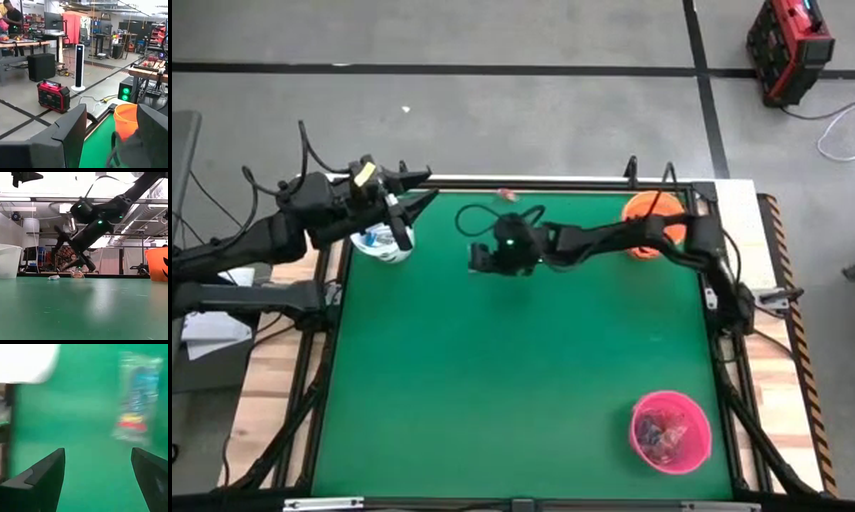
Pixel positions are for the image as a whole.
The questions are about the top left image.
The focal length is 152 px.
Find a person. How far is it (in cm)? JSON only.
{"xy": [12, 18], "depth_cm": 374.0}
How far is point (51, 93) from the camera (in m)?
2.221
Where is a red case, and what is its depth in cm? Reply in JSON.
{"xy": [53, 95], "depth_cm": 221.6}
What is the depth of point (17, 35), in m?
3.446
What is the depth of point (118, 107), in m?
0.649
